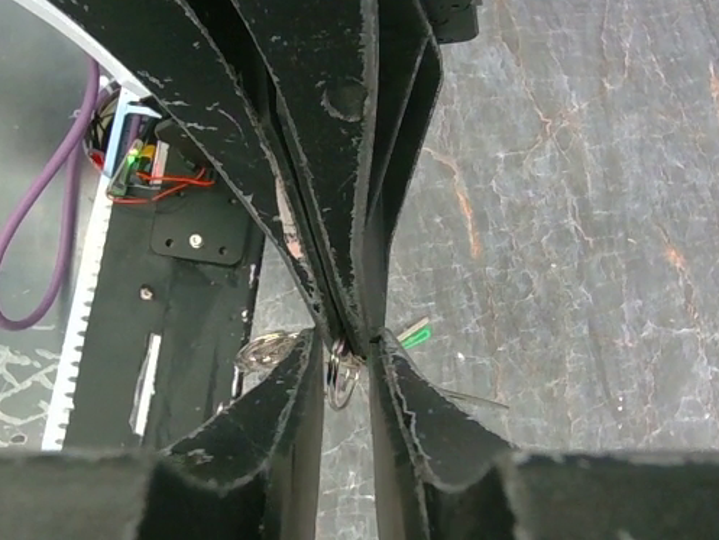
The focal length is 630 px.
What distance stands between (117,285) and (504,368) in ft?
0.974

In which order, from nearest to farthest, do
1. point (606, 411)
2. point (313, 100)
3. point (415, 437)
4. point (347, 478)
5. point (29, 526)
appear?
point (29, 526), point (415, 437), point (313, 100), point (347, 478), point (606, 411)

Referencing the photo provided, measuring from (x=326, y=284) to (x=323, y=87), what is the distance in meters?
0.053

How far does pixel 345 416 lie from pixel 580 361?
0.621 ft

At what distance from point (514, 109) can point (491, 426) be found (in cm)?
26.0

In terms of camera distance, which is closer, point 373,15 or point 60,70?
point 373,15

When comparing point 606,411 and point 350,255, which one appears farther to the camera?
point 606,411

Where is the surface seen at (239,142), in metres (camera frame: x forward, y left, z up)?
(0.119, 0.023, 0.024)

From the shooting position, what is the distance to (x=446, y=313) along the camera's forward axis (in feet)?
1.594

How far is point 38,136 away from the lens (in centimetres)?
47.5

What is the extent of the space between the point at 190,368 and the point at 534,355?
0.261m

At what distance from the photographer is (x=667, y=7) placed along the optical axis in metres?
0.563

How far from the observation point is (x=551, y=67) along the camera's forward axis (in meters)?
0.538

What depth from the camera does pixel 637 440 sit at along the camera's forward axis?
0.483m

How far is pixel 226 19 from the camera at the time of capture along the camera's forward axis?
0.097 meters

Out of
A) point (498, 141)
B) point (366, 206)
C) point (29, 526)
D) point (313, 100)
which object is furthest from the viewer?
point (498, 141)

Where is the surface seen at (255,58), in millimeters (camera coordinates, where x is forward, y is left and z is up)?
(105, 18, 36)

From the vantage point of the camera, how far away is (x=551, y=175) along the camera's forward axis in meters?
0.518

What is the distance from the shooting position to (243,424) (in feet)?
0.296

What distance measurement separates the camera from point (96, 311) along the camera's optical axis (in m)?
0.452

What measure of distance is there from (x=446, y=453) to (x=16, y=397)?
44.5 centimetres

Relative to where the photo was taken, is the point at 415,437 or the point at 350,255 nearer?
the point at 415,437

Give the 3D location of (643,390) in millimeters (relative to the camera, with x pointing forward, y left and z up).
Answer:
(491, -222, -94)
